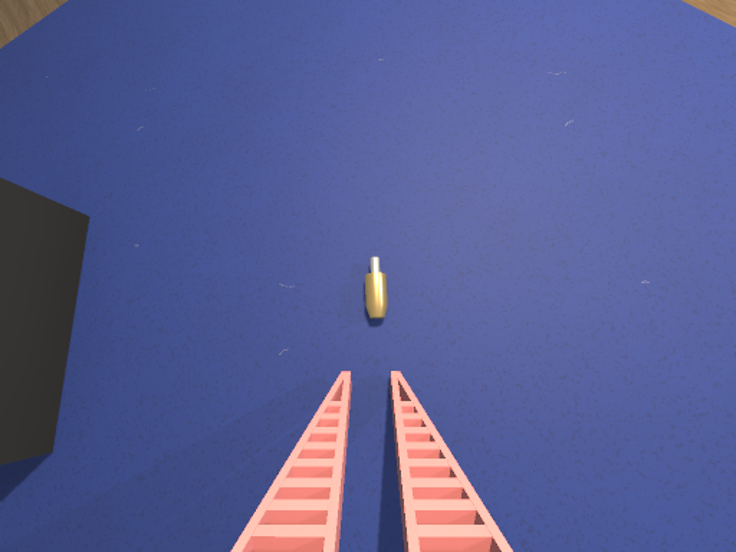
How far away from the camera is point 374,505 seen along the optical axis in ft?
0.498

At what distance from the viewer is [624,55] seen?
196 mm

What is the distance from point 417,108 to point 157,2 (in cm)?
28.6

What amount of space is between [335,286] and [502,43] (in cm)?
20.6

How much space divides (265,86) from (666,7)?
0.921ft

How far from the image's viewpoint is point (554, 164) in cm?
18.4

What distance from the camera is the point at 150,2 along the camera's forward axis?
291 mm

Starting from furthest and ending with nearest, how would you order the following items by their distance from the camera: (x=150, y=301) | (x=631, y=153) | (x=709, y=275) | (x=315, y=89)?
1. (x=315, y=89)
2. (x=150, y=301)
3. (x=631, y=153)
4. (x=709, y=275)

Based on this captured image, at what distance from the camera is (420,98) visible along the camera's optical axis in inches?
8.35

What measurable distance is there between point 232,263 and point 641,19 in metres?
0.315

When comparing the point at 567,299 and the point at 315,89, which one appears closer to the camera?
the point at 567,299

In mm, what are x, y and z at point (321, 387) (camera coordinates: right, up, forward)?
(-26, -63, 171)

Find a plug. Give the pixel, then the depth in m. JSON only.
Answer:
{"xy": [375, 291], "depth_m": 0.168}

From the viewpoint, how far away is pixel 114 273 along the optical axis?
8.42 inches

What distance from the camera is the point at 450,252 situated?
0.590 feet

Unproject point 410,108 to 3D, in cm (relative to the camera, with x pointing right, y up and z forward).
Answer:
(2.9, 11.6, 21.1)

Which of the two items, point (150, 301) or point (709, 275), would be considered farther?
point (150, 301)

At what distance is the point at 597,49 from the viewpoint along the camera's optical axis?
7.88 inches
